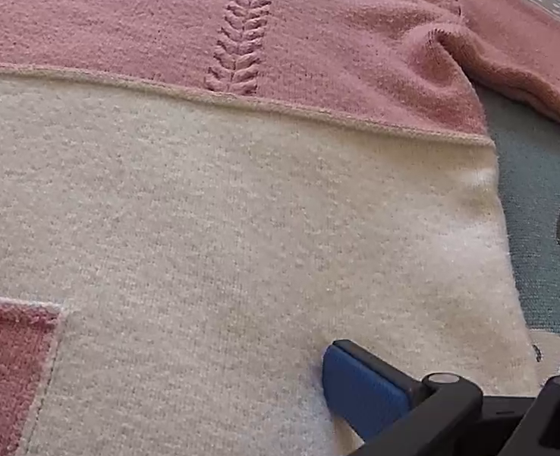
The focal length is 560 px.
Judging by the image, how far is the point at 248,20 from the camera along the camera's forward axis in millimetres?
256

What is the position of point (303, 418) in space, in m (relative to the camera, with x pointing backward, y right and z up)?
(-0.142, 0.008, -0.049)

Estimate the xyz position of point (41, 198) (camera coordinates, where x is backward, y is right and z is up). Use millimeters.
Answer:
(-169, -76, 9)

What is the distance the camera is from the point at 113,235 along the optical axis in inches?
6.54

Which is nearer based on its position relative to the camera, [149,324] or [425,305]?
[149,324]

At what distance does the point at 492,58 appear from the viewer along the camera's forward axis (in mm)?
264

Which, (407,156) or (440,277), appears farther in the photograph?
(407,156)

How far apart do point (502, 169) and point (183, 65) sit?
14.3 cm

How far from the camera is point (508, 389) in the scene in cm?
15.7

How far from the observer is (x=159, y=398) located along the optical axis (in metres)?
0.136

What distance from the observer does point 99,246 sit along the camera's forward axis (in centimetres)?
16.2

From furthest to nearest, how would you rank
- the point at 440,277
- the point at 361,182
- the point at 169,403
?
the point at 361,182
the point at 440,277
the point at 169,403

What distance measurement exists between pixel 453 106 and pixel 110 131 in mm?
142

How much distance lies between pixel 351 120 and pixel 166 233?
8.9cm

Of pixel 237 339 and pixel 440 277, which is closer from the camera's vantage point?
pixel 237 339

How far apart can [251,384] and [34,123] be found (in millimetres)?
122

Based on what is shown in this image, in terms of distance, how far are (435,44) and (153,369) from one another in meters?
0.192

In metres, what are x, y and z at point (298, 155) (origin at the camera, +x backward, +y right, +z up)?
(-0.204, 0.007, 0.026)

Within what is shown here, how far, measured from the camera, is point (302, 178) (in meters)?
0.197

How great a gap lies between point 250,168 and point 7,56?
0.379 ft

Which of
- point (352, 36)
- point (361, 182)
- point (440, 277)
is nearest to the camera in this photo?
point (440, 277)

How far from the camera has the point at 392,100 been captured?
0.779 ft

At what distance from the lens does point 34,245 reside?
0.157m
